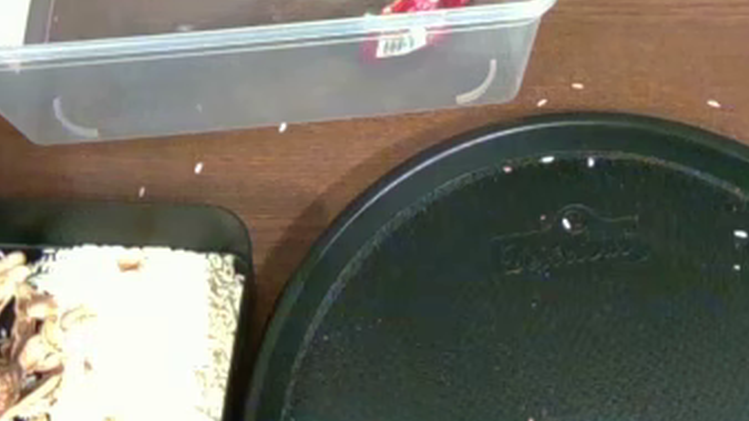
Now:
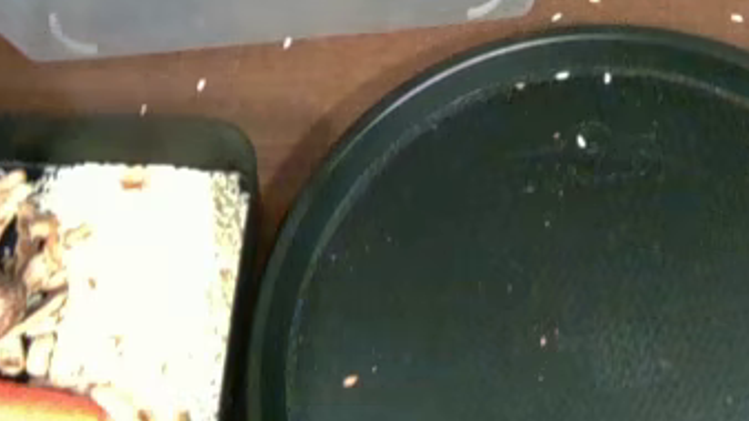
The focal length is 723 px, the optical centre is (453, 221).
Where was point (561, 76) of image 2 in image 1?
[547, 160]
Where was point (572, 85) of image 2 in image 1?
[558, 168]
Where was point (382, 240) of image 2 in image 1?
[373, 321]
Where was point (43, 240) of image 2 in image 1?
[40, 321]
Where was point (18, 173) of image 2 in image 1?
[17, 255]
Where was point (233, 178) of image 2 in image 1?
[228, 259]
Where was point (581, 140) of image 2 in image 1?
[566, 222]
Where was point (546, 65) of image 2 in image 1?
[532, 150]
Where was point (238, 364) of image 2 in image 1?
out of view
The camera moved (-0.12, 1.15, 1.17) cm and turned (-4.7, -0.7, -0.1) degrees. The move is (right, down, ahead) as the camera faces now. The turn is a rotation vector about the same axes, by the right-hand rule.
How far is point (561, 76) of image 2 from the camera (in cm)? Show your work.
In image 1: (547, 160)
Lens distortion: small
With the camera's turn undone = (547, 160) rotated by (4.7, 0.7, 0.1) degrees = (557, 100)
Disparity in y = 100 - 76 = 24 px
Pixels from centre = 100 - 221 = -121 px
Depth = (focal length * move down - pixels from centre * move ahead) / disparity = (723 * 1.15 - (-121) * 1.17) / 24 = (831.45 - (-141.57)) / 24 = 973.02 / 24 = 40.5 cm
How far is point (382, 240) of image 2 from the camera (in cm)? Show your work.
In image 1: (373, 321)
Lens distortion: small
With the camera's turn undone = (373, 321) rotated by (4.7, 0.7, 0.1) degrees = (382, 261)
Disparity in y = 261 - 240 = 21 px
Pixels from centre = 261 - 221 = 40 px
Depth = (focal length * move down - pixels from centre * move ahead) / disparity = (723 * 1.15 - 40 * 1.17) / 21 = (831.45 - 46.8) / 21 = 784.65 / 21 = 37.4 cm
